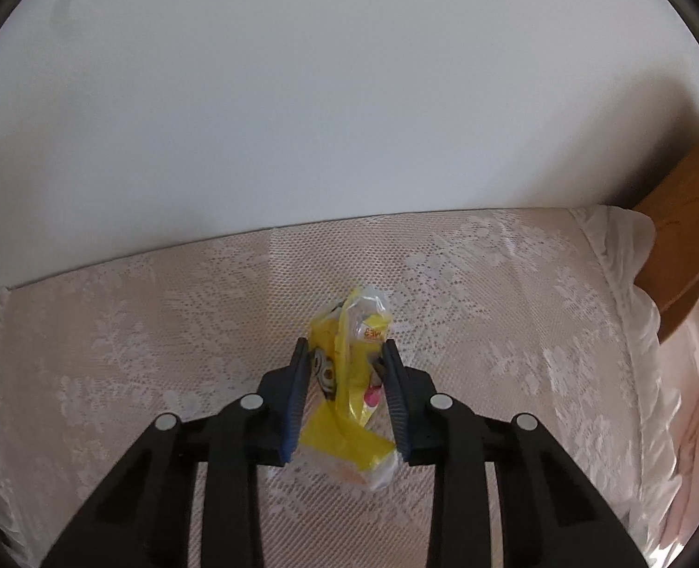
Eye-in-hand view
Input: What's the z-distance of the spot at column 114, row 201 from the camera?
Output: 112 millimetres.
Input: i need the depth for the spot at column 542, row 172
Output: 152 millimetres.
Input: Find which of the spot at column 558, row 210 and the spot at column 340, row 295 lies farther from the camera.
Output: The spot at column 558, row 210.
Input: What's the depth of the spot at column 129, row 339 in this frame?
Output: 127 millimetres.
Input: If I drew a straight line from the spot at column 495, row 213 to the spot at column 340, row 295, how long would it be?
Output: 130 millimetres.
